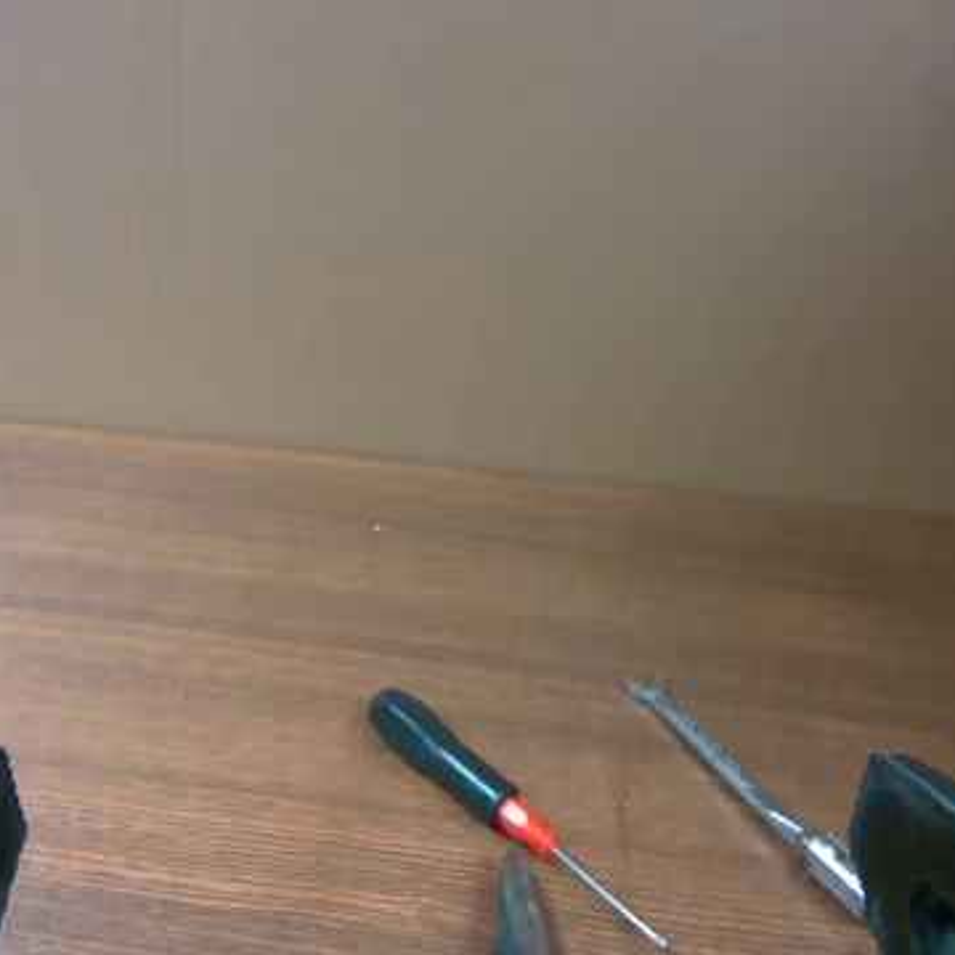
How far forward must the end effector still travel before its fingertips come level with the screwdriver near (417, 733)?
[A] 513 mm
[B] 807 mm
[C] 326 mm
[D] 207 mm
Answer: D
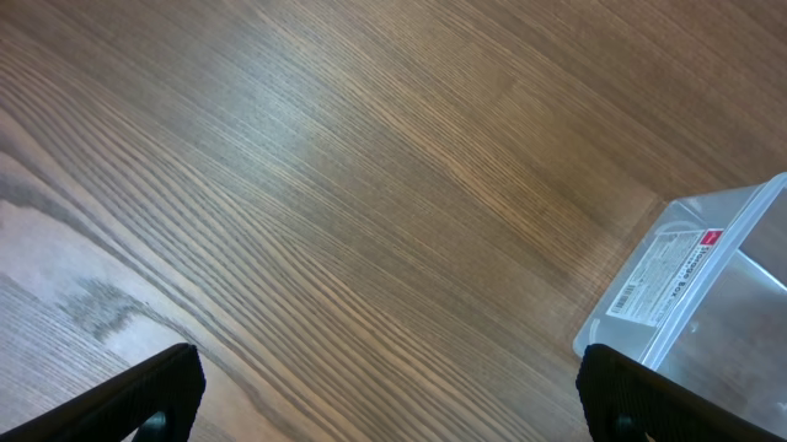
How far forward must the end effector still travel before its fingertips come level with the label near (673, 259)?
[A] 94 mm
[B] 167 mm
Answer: B
